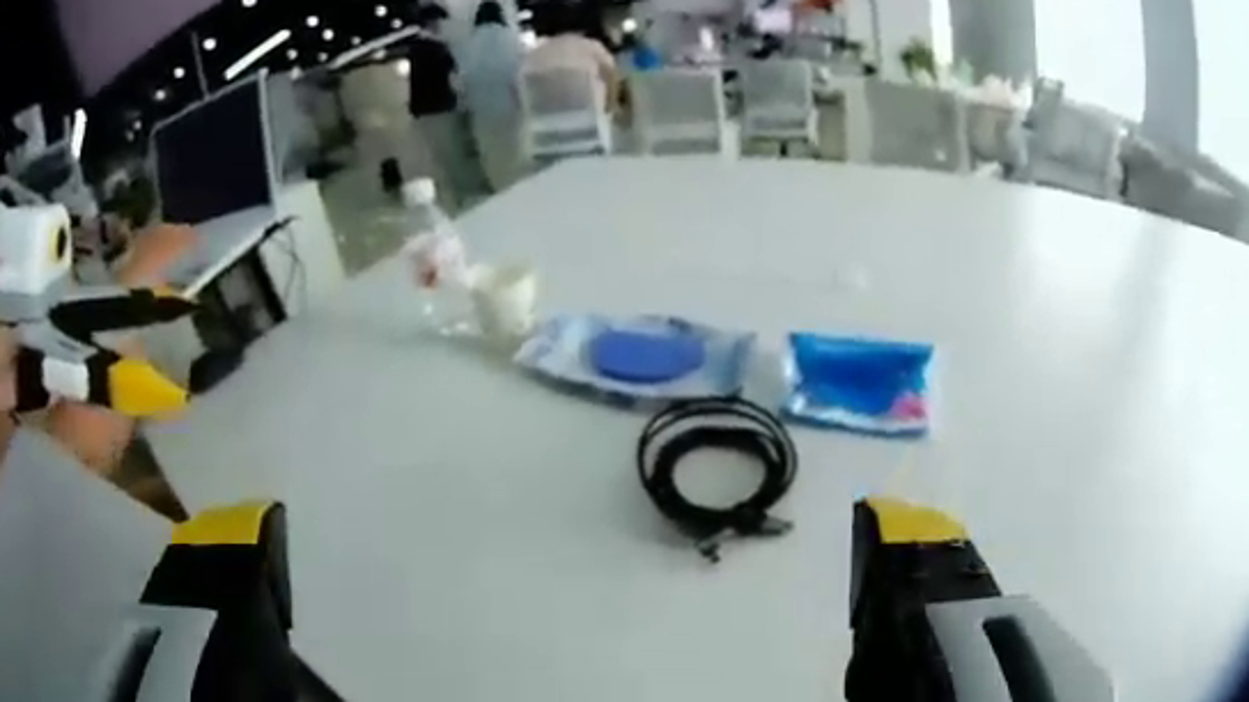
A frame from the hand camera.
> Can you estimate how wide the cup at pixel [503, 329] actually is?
~0.058 m.
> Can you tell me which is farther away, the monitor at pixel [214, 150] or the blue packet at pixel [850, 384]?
The monitor.
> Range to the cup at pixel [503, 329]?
~0.482 m.
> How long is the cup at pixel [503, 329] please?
~0.085 m.
